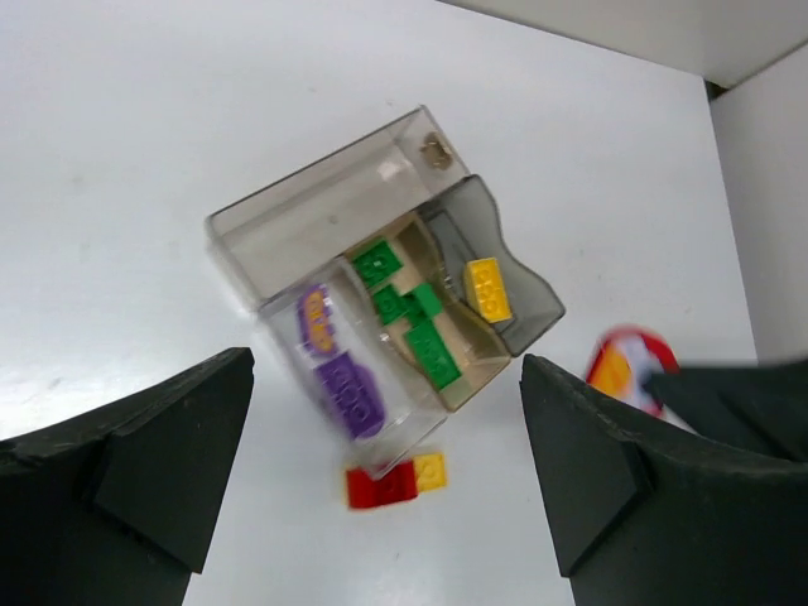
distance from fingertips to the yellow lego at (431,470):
13 in
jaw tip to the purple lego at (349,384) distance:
10 in
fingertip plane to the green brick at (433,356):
7 in
